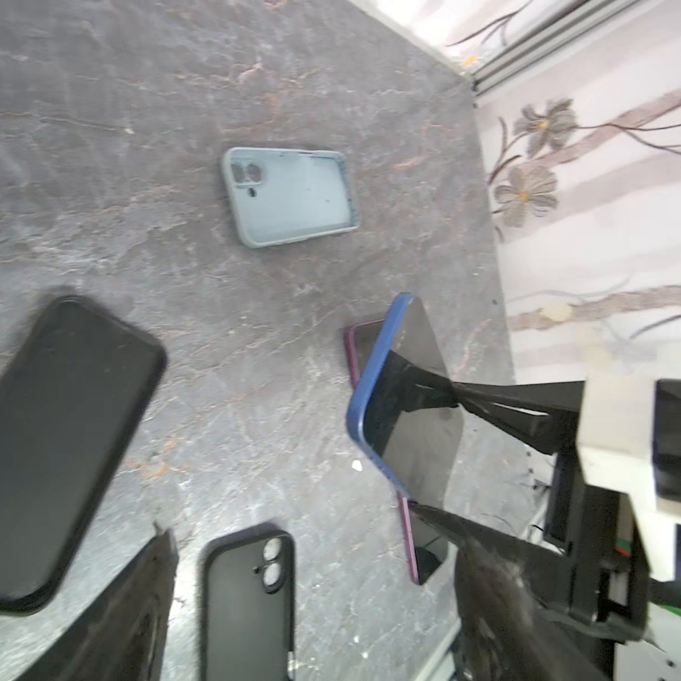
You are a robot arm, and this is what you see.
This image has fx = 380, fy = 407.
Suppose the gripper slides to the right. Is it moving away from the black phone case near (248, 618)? Yep.
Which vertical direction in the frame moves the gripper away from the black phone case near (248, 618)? up
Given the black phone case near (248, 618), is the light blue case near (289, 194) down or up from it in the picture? up
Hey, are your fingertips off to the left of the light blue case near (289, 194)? Nope.
